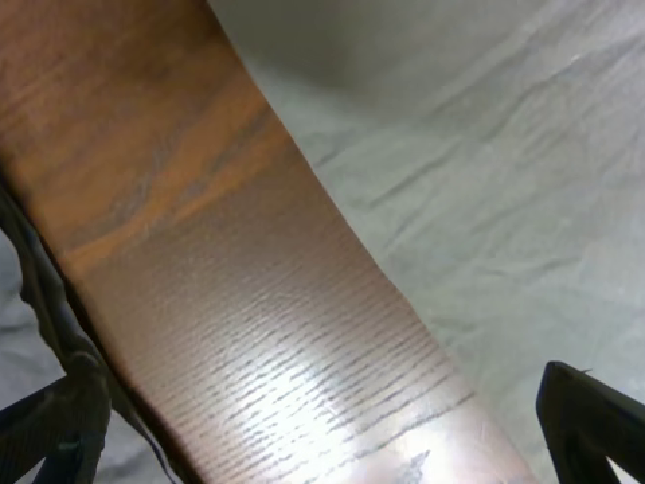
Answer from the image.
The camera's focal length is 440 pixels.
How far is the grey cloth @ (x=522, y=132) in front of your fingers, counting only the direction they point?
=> The fingertips would come level with the grey cloth @ (x=522, y=132) after a forward move of 4.8 inches.
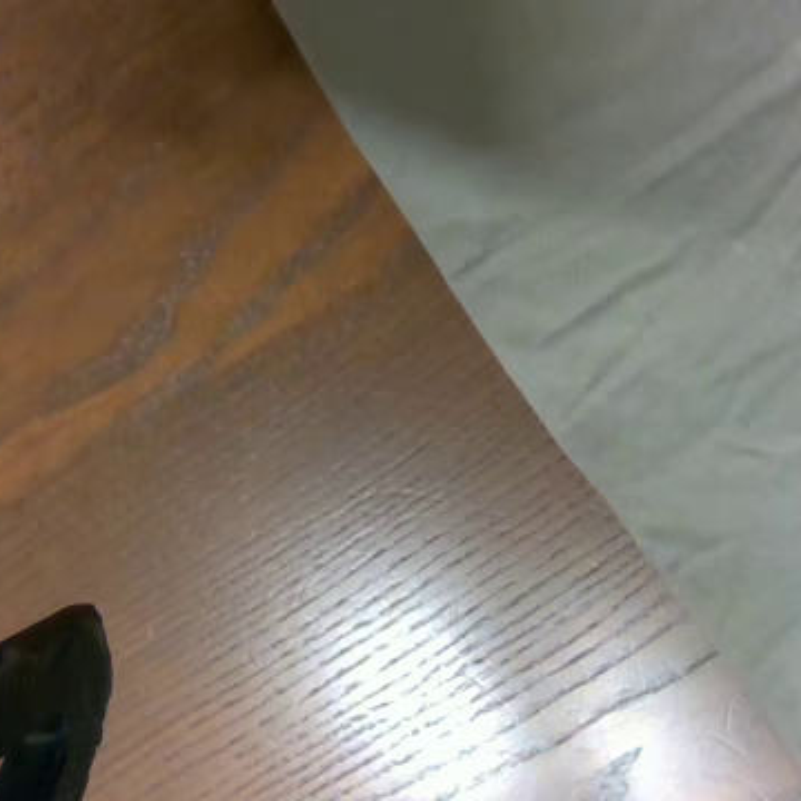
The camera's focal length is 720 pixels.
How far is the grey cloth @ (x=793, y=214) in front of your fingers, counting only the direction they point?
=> The fingertips would come level with the grey cloth @ (x=793, y=214) after a forward move of 4.8 inches.
